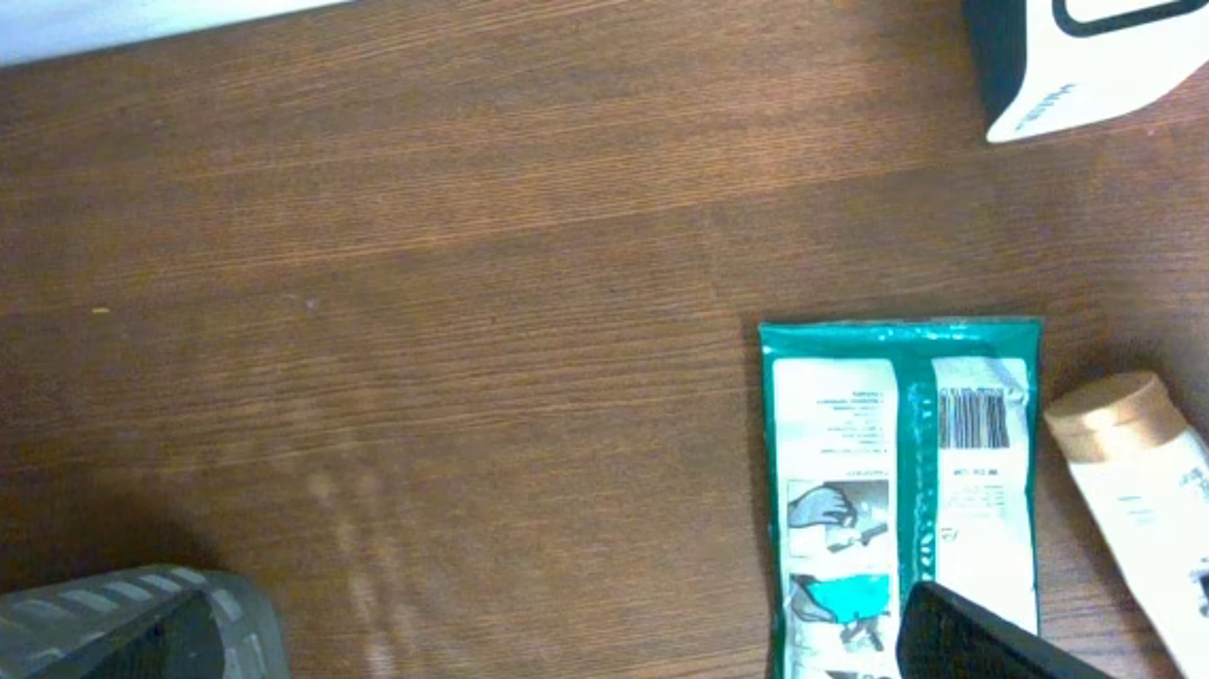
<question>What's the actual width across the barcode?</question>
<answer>33 millimetres</answer>
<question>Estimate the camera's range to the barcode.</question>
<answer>347 millimetres</answer>
